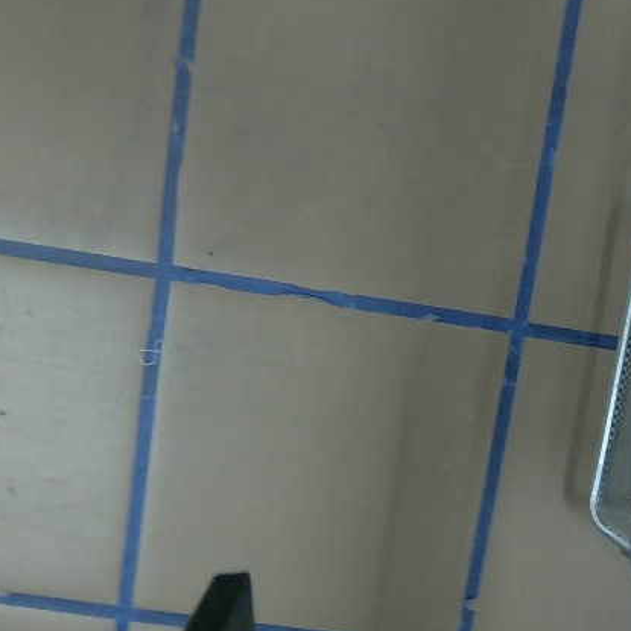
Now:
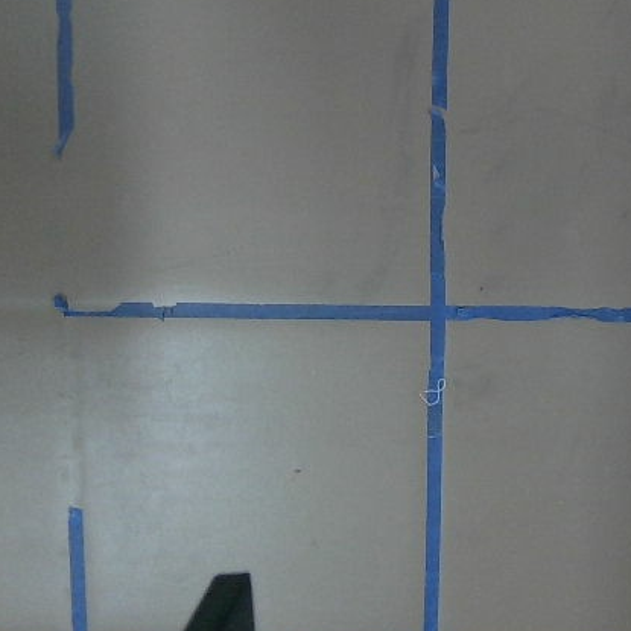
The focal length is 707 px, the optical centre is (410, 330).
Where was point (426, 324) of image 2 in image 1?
[151, 282]
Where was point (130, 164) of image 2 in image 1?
out of view
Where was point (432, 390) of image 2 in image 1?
[150, 350]
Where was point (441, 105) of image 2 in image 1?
[188, 57]
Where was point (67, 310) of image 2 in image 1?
out of view
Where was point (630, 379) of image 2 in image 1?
[354, 367]
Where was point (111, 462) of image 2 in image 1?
out of view
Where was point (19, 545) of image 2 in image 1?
out of view
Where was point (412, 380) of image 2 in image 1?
[131, 338]
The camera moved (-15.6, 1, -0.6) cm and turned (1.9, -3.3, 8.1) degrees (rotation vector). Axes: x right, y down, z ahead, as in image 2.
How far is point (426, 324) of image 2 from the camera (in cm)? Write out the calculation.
Match in image 1: (151, 282)
Lens distortion: small
Without the rotation = (151, 282) rotated by (-1.9, 3.3, -8.1) degrees = (194, 340)
Disparity in x = 194 - 426 = -232 px
Pixels from centre = 194 - 410 = -216 px
Depth = (focal length · move right - pixels from centre · move ahead) / disparity = (707 · (-15.6) - (-216) · (-0.6)) / (-232) = (-11029.2 - 129.6) / (-232) = -11158.8 / (-232) = 48.1 cm
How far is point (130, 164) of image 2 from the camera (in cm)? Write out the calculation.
Match in image 1: out of view, so can't triangulate
Depth ≈ 46.6 cm
